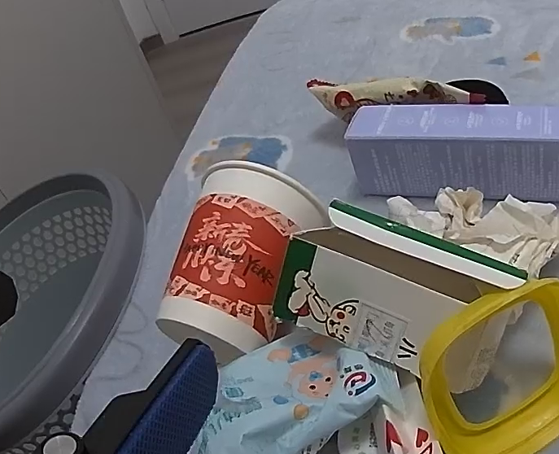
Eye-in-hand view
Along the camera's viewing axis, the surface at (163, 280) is 311 mm out.
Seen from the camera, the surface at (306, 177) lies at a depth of 331 mm.
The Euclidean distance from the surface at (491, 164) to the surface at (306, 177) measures 129 mm.
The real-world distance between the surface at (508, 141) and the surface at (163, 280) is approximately 218 mm.
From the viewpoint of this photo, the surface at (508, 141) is 226 mm away.
